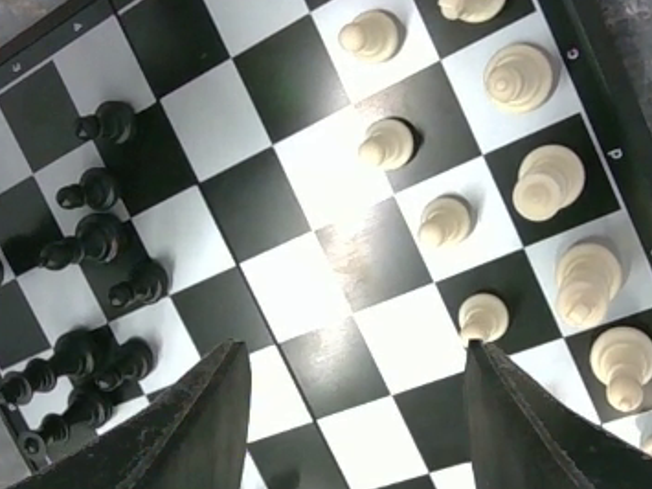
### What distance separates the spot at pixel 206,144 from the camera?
In camera coordinates, the spot at pixel 206,144 has a depth of 0.277m.

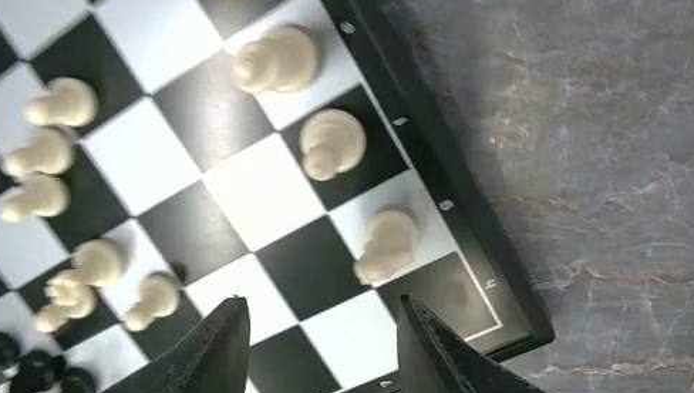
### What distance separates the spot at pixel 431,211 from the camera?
In camera coordinates, the spot at pixel 431,211 has a depth of 0.201m.

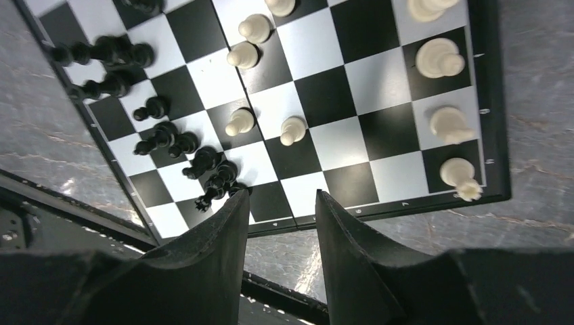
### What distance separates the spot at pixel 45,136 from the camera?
In camera coordinates, the spot at pixel 45,136 has a depth of 0.267m.

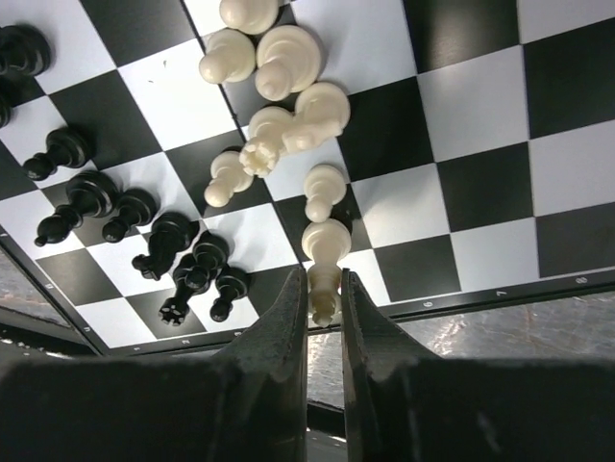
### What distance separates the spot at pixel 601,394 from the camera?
In camera coordinates, the spot at pixel 601,394 has a depth of 0.031m.

